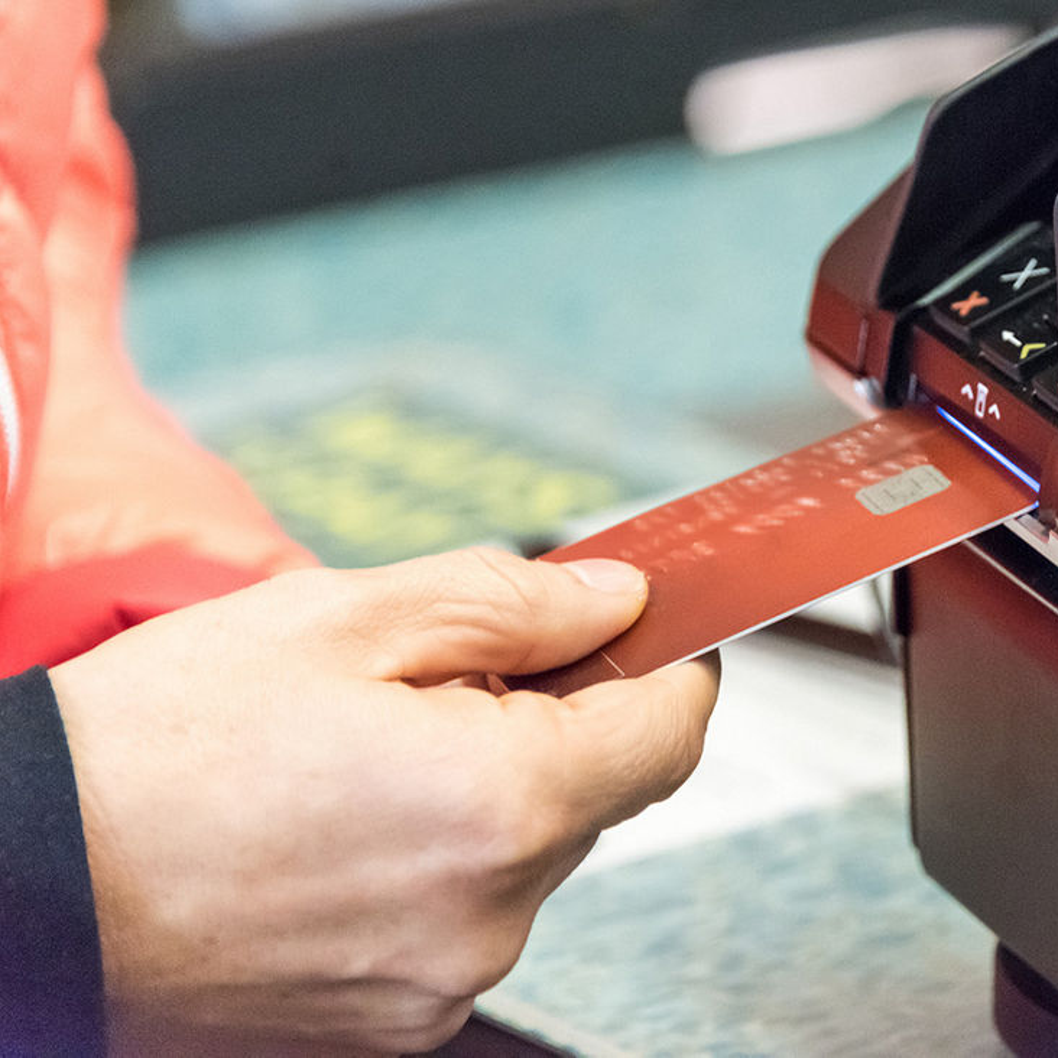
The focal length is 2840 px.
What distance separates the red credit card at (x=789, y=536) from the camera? About 0.371 m from the camera.
